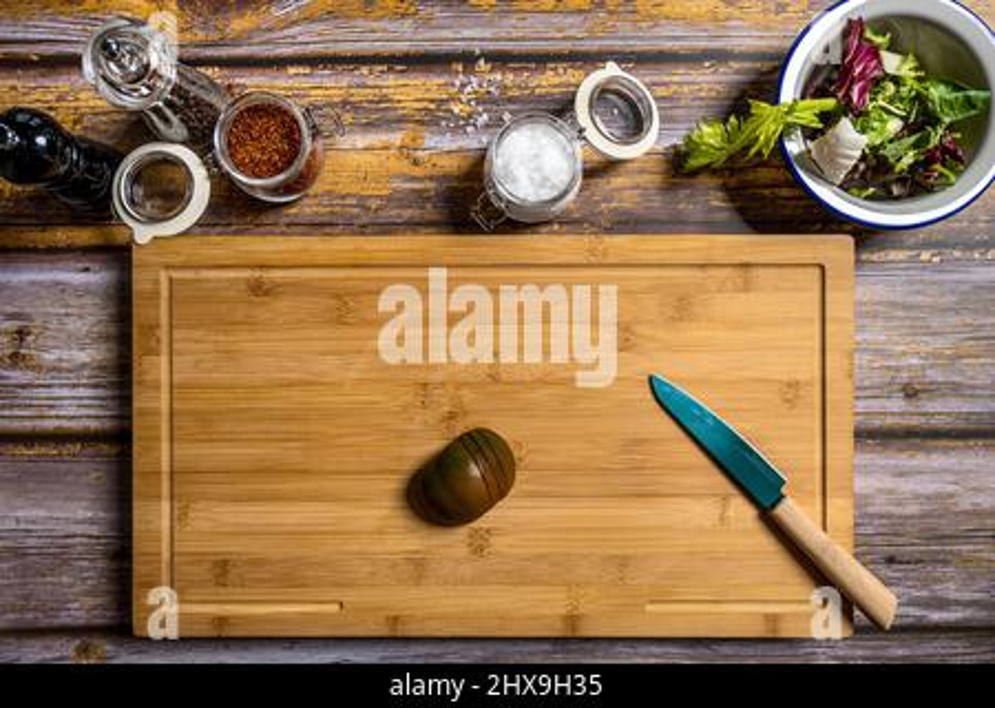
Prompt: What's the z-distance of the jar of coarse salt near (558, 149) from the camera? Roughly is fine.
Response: 809 mm.

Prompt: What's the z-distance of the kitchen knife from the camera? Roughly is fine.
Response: 824 mm.

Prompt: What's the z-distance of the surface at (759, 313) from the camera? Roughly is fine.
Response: 833 mm.

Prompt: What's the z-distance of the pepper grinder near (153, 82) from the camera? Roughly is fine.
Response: 805 mm.

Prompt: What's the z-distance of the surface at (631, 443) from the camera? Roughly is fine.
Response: 837 mm.

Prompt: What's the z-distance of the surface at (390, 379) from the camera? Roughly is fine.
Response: 834 mm.

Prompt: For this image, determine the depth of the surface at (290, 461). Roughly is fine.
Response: 835 mm.

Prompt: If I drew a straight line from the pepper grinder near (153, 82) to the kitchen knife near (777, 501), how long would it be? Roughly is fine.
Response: 495 mm.

